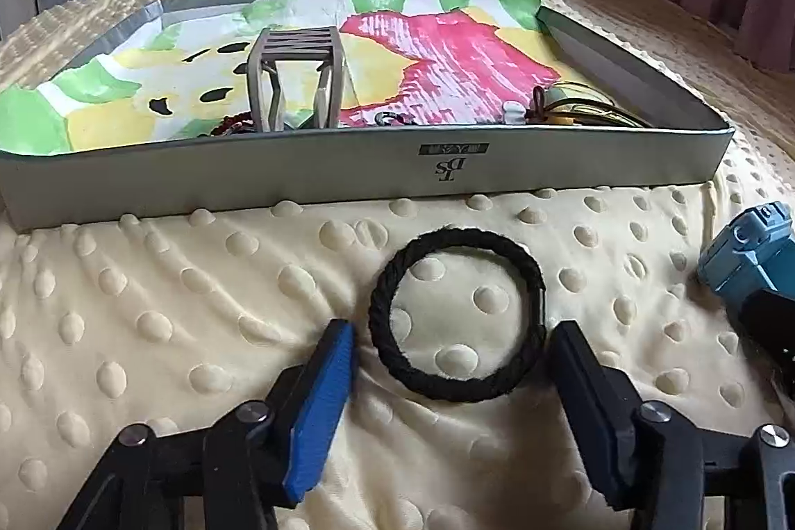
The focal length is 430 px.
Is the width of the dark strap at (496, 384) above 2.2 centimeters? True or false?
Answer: true
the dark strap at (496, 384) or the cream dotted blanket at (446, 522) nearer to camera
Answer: The cream dotted blanket, I think.
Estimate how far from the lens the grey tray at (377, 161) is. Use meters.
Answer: 0.132 meters.
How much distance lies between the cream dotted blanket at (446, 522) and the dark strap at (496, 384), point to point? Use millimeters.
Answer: They're about 38 millimeters apart.
